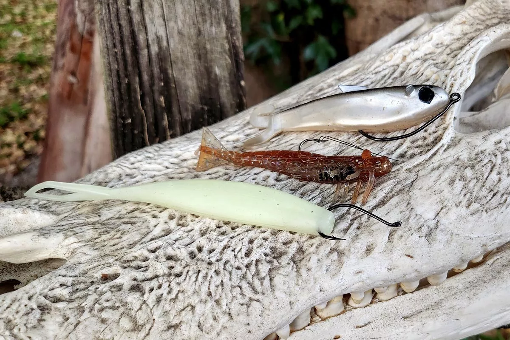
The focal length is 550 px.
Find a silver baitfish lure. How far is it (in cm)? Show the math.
Position in the image: (352, 112)
Edge pixels: (252, 124), (448, 98)
Size in pixels = sqrt((448 - 252)**2 + (124 - 98)**2) = 198 px
Physical size ~ 8.7 cm
Depth = focal length * physical size / size in pixels = 550 * 8.7 / 198 = 24.2 cm
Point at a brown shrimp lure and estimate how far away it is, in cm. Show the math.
Position in the image: (301, 165)
Edge pixels: (196, 150), (386, 173)
Size in pixels = sqrt((386 - 196)**2 + (173 - 150)**2) = 191 px
Physical size ~ 8.1 cm
Depth = focal length * physical size / size in pixels = 550 * 8.1 / 191 = 23.3 cm
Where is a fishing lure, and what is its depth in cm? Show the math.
Position in the image: (216, 202)
Edge pixels: (32, 186), (400, 222)
Size in pixels = sqrt((400 - 32)**2 + (222 - 186)**2) = 370 px
Physical size ~ 14.6 cm
Depth = focal length * physical size / size in pixels = 550 * 14.6 / 370 = 21.7 cm
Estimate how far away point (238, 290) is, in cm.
19.9
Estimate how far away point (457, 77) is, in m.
0.239
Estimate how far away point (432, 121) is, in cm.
23.3
